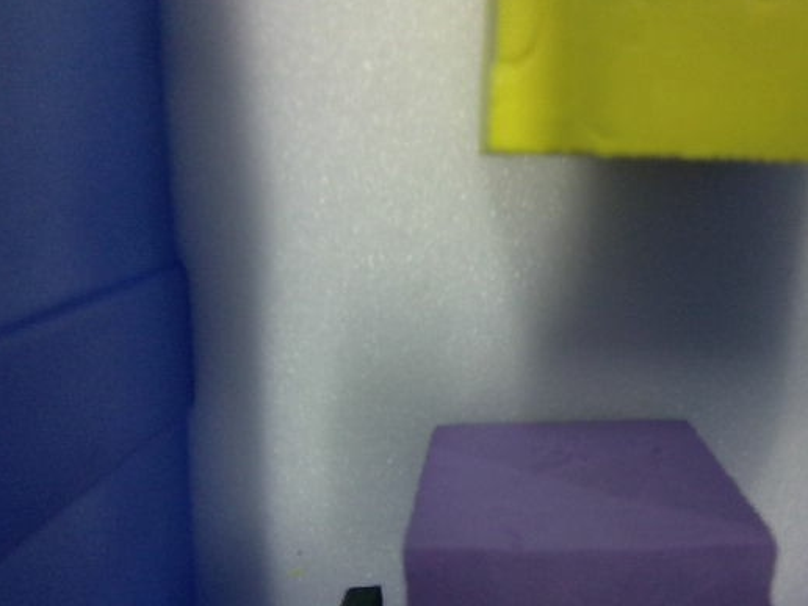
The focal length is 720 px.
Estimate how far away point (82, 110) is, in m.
0.127
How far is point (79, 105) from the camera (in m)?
0.126
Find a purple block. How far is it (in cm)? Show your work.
Position in the image: (589, 581)
Opposite edges: (406, 576), (772, 576)
Size in pixels = 772 - 406 = 366 px
Actual size ≈ 6.0 cm
Distance from the camera = focal length · actual size / size in pixels = 720 · 6.0 / 366 = 11.8 cm
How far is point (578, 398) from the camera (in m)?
0.179
